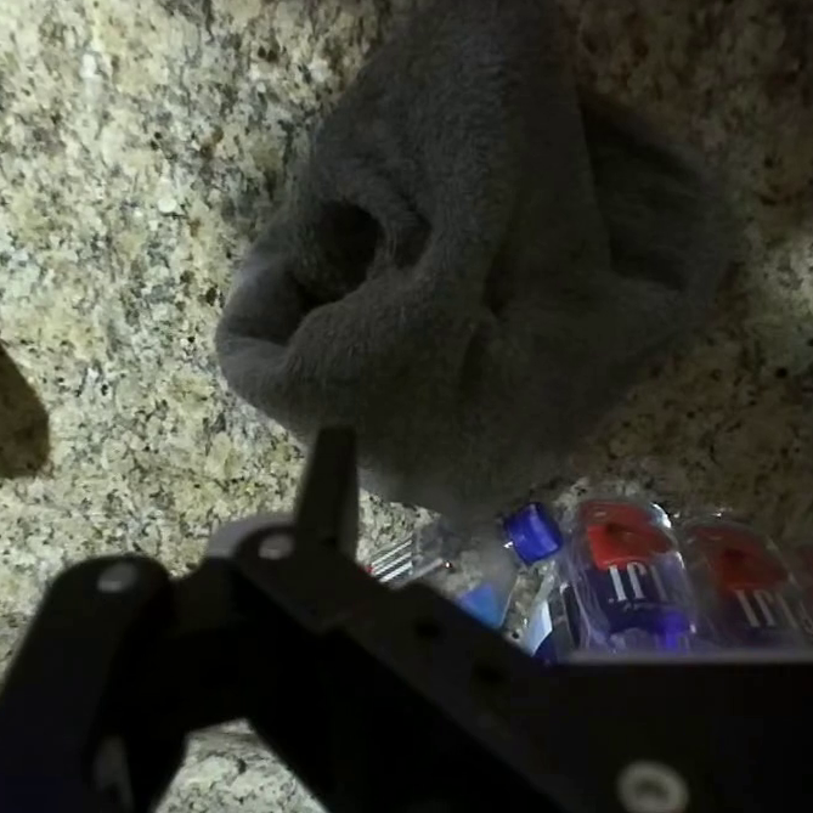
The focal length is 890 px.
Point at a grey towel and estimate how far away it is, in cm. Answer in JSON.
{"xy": [457, 266], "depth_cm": 33.9}
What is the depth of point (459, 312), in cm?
34.6
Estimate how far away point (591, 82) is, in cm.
44.0
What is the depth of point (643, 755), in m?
0.073
